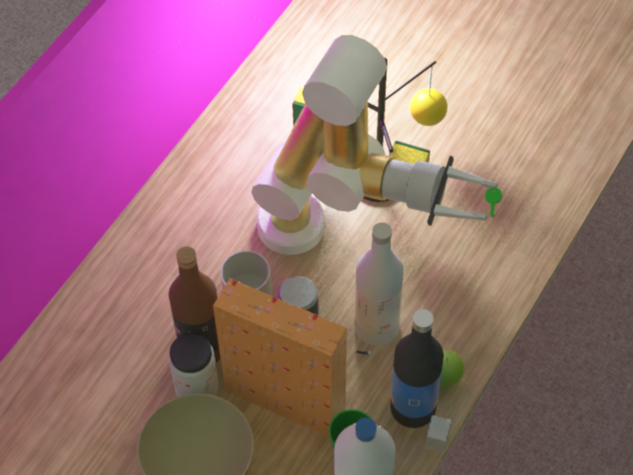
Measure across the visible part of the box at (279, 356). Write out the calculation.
Actual span ~ 21.9 cm
Endpoints: (217, 330), (345, 385)
Apparent span = sqrt((345 - 217)**2 + (385 - 330)**2) = 139 px
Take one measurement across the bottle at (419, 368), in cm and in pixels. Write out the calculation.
Actual span ~ 7.5 cm
Endpoints: (393, 366), (442, 370)
Apparent span = sqrt((442 - 393)**2 + (370 - 366)**2) = 49 px
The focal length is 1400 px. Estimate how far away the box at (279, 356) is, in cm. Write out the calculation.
Distance = focal length * actual span / apparent span = 1400 * 21.9 / 139 = 220.6 cm
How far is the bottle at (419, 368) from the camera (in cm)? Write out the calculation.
Distance = focal length * actual span / apparent span = 1400 * 7.5 / 49 = 214.3 cm
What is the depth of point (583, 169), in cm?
256.0
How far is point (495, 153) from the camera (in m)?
2.580
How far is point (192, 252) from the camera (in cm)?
211.9
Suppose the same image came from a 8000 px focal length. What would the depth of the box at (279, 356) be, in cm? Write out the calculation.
Distance = focal length * actual span / apparent span = 8000 * 21.9 / 139 = 1260.4 cm
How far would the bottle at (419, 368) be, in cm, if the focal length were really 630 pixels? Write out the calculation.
Distance = focal length * actual span / apparent span = 630 * 7.5 / 49 = 96.4 cm
